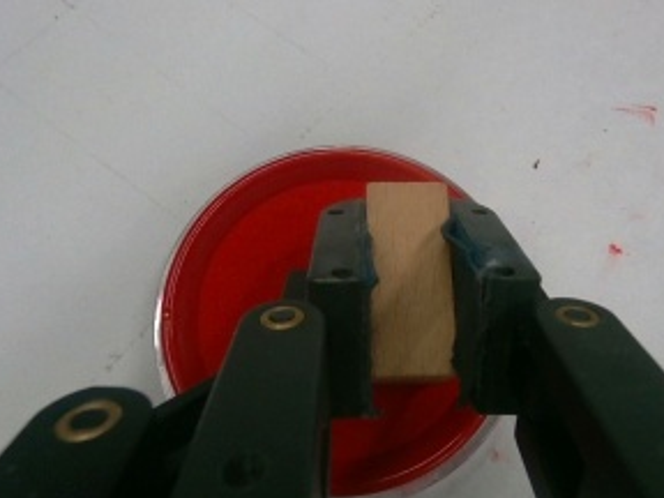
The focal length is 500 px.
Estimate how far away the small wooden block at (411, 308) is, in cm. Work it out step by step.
Actual span ≈ 4.0 cm
Edge pixels: (408, 182), (414, 382)
Span in the image = √((414 - 408)² + (382 - 182)²) = 200 px
Distance from the camera = focal length × actual span / span in the image = 500 × 4.0 / 200 = 10.0 cm
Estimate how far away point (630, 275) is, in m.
0.126
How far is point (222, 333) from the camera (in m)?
0.105
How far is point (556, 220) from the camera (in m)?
0.129
